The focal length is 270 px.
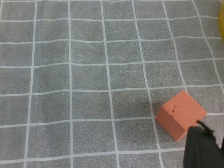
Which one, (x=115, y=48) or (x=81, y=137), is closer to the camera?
(x=81, y=137)

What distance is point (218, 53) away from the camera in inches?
14.90

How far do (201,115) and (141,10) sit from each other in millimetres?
193

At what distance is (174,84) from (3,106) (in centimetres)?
20.6

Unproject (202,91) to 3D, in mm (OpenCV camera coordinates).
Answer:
(114, 9, 345)

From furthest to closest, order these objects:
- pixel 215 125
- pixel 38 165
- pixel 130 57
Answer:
pixel 130 57, pixel 215 125, pixel 38 165

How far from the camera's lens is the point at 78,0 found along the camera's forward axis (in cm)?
40.7

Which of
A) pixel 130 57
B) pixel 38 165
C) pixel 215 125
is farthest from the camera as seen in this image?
pixel 130 57

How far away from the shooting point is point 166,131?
312 mm

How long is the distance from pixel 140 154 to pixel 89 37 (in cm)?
17.1

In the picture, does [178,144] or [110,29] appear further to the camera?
[110,29]

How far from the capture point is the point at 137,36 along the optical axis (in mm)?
381

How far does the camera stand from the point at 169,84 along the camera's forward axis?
0.346m

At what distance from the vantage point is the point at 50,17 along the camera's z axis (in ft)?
1.262

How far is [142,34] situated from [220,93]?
0.424 ft

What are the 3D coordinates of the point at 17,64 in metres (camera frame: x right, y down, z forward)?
(-0.118, -0.025, 0.340)

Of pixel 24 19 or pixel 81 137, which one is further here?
pixel 24 19

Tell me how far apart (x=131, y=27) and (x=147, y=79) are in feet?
0.287

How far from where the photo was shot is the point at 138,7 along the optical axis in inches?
16.21

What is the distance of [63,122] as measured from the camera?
30.6 cm

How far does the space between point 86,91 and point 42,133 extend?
70mm

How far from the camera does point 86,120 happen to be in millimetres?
310

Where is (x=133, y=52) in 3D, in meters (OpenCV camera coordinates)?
(0.029, -0.042, 0.366)
